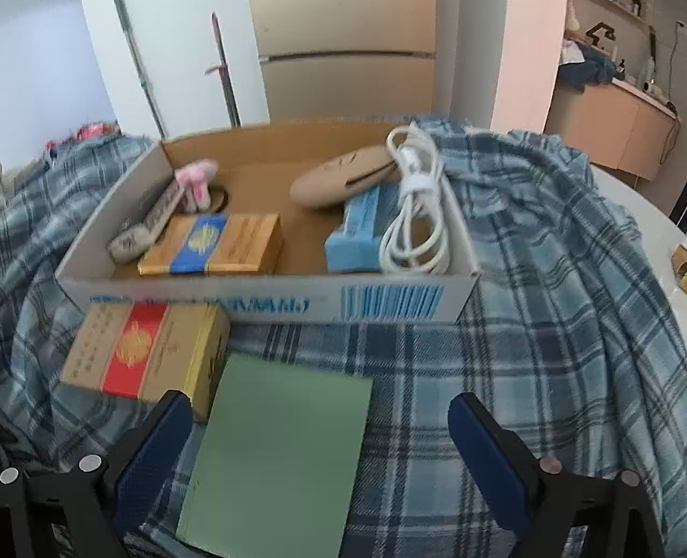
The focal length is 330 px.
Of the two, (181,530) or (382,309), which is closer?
(181,530)

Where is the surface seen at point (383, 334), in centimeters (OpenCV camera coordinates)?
(2.2, 2.9, 17.4)

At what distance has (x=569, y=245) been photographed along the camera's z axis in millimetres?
207

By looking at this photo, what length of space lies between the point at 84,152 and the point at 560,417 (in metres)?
0.52

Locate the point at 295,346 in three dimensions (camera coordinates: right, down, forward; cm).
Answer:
(-2.5, 3.5, 16.9)

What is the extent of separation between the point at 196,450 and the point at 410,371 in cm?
11.1

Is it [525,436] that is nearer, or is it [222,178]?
[525,436]

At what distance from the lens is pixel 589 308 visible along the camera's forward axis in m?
0.16

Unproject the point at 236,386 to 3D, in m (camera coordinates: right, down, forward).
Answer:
(-0.049, 0.049, 0.140)

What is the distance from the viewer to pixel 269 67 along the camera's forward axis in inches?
32.57

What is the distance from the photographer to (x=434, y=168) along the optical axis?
7.66 inches

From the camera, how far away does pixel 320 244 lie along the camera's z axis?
21.5cm

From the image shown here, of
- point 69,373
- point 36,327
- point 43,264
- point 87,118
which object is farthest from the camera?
point 87,118

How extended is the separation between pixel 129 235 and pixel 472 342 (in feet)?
0.73

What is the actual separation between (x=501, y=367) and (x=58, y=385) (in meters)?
0.25

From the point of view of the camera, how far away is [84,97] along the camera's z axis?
2.04 meters

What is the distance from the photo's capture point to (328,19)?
723 mm

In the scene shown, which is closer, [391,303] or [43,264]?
[391,303]

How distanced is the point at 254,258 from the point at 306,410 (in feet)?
0.29

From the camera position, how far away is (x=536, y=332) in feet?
0.56

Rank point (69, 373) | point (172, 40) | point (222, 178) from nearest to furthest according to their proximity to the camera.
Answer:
1. point (69, 373)
2. point (222, 178)
3. point (172, 40)

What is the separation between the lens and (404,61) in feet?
2.68

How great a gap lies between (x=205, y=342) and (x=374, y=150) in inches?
6.37
